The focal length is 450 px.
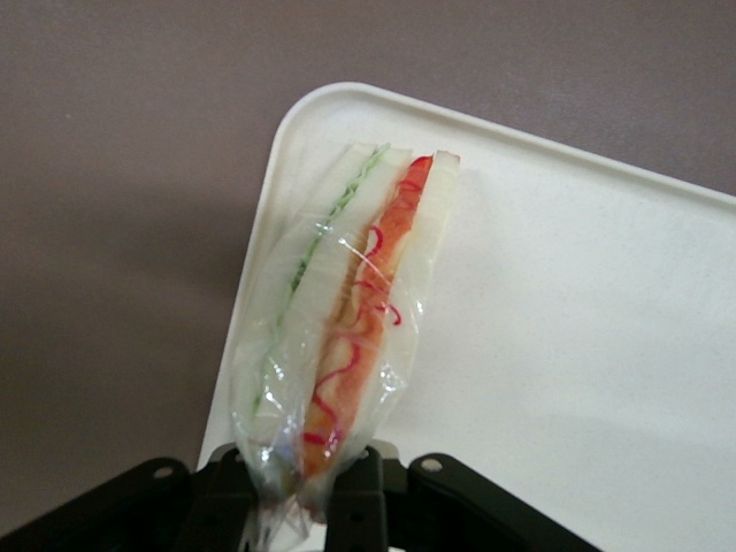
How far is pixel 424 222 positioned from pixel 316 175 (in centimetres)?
5.5

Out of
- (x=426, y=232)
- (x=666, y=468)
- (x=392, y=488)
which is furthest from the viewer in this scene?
(x=666, y=468)

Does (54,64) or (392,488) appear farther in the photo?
(54,64)

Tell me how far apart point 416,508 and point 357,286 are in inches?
2.33

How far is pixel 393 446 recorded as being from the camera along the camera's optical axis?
12.4 cm

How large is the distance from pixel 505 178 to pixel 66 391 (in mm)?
253

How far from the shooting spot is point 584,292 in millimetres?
208

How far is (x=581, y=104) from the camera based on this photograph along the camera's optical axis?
19.7cm

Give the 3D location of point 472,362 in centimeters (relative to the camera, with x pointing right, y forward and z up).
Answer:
(4.9, 21.8, -3.9)

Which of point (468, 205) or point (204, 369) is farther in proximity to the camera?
point (204, 369)

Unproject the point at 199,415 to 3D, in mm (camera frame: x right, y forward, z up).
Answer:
(-91, 237, -71)

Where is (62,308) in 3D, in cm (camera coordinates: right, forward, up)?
(-16.2, 23.2, -1.4)

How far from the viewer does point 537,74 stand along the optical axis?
0.643 ft

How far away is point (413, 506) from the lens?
102 millimetres

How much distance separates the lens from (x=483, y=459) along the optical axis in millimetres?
226

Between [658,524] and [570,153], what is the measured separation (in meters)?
0.191

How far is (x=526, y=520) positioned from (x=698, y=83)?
0.202 meters

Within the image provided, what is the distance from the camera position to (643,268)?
20.4cm

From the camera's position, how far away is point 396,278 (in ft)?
0.447

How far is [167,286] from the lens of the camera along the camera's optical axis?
0.226 meters

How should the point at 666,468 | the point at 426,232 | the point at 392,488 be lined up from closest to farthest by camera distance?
the point at 392,488, the point at 426,232, the point at 666,468

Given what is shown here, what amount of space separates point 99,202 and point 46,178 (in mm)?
29

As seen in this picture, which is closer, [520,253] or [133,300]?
[520,253]
